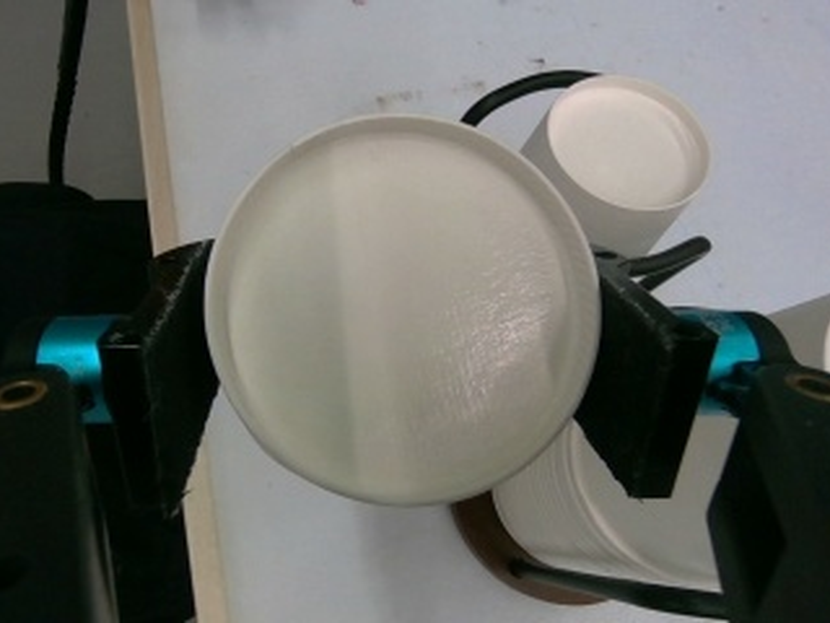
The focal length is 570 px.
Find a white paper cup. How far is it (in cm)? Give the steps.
Location: (618, 141)
Edges: (553, 104), (681, 209)
Size in pixels = √((681 - 553)² + (209 - 104)²) = 166 px
Real size ≈ 5.2 cm
Distance = focal length · real size / size in pixels = 570 · 5.2 / 166 = 17.9 cm
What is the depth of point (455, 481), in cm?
8.7
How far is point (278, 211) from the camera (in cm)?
9.6
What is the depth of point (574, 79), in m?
0.211
